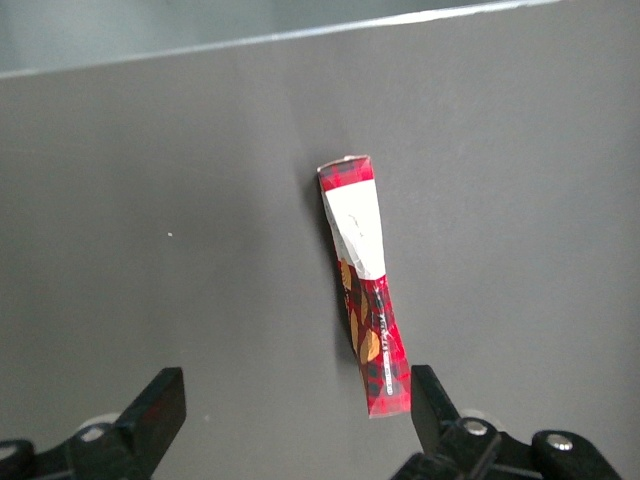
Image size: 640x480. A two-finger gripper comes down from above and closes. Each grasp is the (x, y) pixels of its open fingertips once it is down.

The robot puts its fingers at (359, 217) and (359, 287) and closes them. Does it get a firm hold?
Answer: No

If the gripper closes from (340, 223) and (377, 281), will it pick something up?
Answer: No

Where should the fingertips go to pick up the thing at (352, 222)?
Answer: [[342, 291], [397, 281]]

